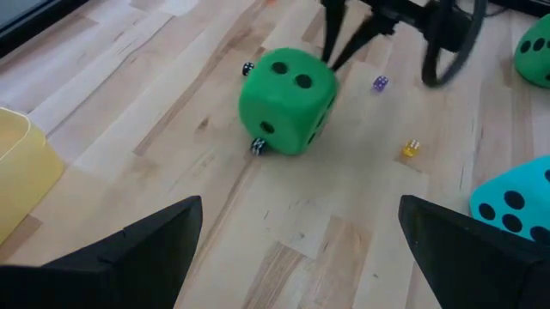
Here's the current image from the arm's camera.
<question>Is the teal die near 510,198 left or right of the fingertips from this viewpoint?</question>
<answer>right</answer>
<question>Based on this camera view, which vertical direction (down or up) decreases the gripper's distance from the bright green die near 290,85?</question>
<answer>up</answer>
<question>From the viewpoint of the camera, is the bright green die near 290,85 to the right or left of the teal die near 510,198?</question>
<answer>left</answer>
